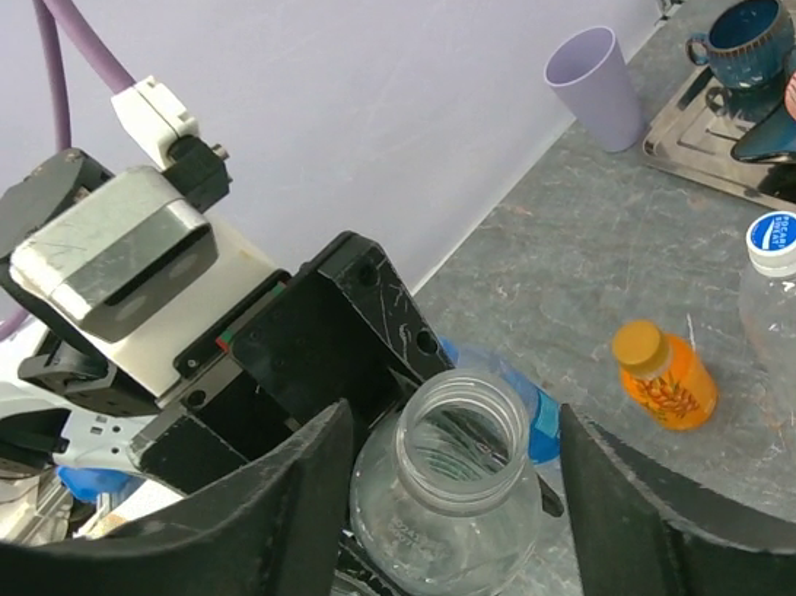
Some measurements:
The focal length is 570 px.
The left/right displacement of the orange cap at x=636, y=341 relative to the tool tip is 5 inches to the right.
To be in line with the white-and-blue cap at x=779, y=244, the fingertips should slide 7 inches to the right.
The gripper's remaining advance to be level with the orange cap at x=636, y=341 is 8 inches.
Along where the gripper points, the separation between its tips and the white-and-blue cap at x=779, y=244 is 6 inches.
